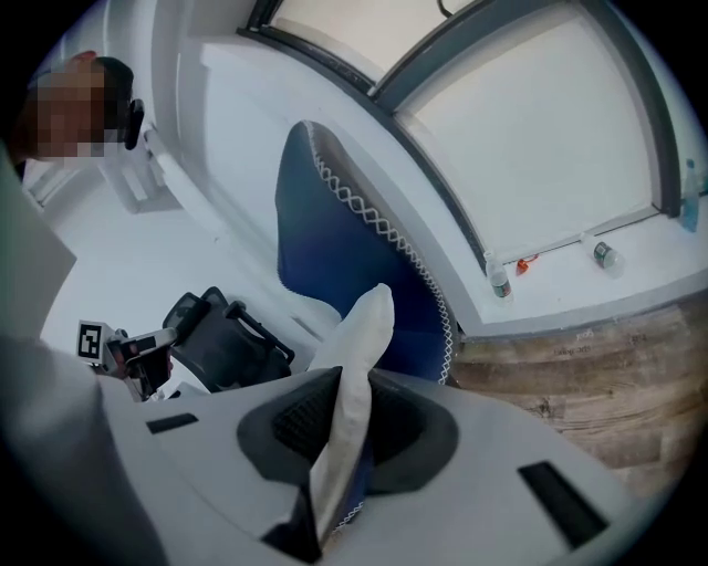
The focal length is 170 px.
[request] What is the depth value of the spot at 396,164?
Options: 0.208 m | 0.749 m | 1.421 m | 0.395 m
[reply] 0.395 m
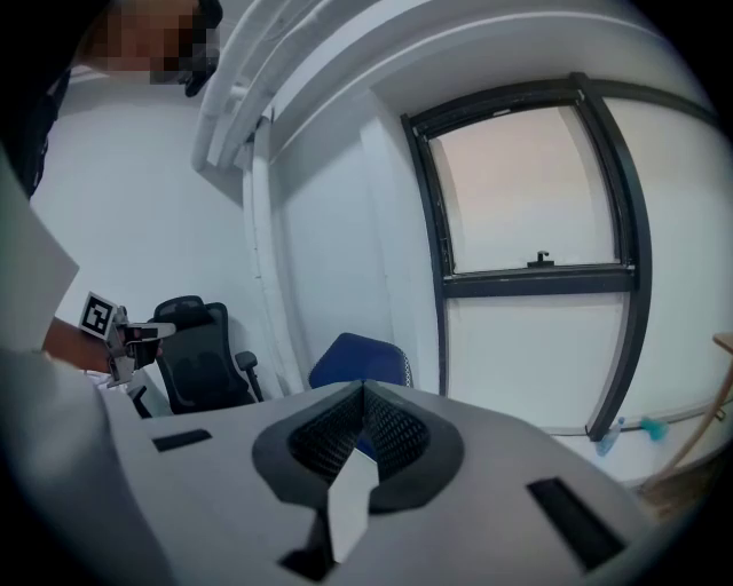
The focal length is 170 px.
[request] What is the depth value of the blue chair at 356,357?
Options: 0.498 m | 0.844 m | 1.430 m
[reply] 0.498 m
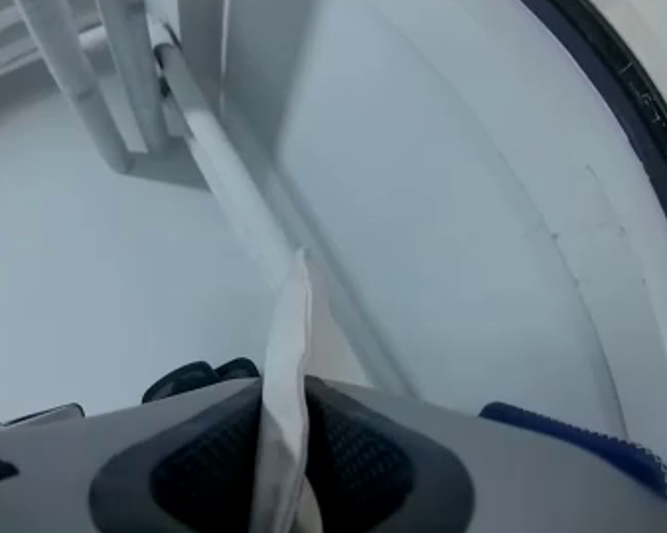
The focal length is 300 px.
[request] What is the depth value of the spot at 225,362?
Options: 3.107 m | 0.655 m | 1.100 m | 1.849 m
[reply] 1.100 m
